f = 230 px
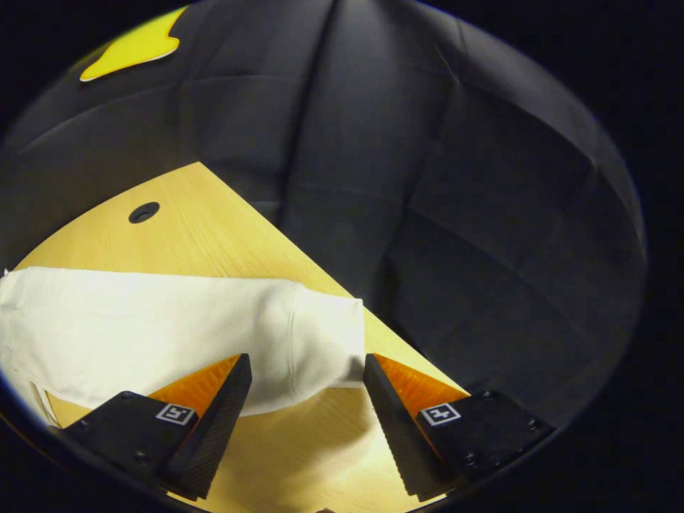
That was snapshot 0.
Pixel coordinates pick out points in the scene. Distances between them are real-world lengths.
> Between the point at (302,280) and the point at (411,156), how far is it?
14.3 in
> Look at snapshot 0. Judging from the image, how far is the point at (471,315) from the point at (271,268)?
19.1 in
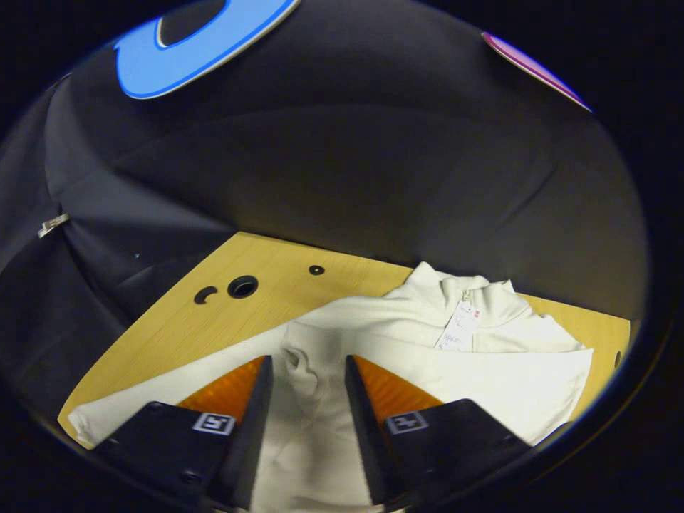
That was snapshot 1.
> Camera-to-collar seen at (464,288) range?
12.1 in
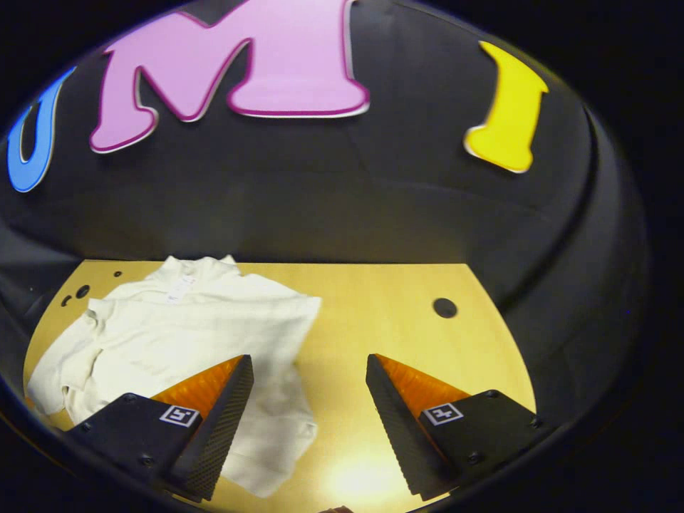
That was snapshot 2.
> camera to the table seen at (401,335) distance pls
14.4 in
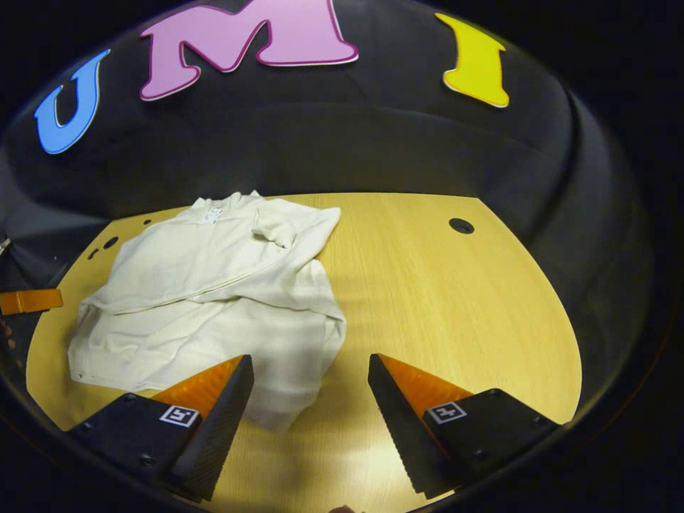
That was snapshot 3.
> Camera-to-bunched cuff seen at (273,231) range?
13.2 in
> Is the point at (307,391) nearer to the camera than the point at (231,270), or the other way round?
the point at (307,391)
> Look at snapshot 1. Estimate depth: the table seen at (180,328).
10.3 in
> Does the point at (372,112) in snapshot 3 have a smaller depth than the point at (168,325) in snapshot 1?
no
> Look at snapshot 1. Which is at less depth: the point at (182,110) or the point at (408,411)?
the point at (408,411)
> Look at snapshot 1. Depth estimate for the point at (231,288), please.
13.1 in
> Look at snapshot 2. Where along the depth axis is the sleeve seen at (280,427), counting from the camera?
7.9 in
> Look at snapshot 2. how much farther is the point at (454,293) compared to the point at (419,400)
14.9 in
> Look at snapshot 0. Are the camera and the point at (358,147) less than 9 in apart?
no
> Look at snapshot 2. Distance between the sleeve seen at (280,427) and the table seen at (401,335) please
10.0 in
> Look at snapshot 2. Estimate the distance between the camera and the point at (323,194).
12.8 in
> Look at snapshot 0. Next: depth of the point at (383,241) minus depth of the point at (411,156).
5.5 in
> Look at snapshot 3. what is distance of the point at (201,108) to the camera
10.3 in
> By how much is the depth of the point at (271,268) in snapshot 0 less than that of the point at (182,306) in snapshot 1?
3.3 in
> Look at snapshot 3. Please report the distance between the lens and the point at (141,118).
8.8 in
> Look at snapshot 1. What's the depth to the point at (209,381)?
7.5 in
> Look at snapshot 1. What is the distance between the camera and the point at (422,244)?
12.3 in
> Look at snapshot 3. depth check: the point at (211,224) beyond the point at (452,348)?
yes
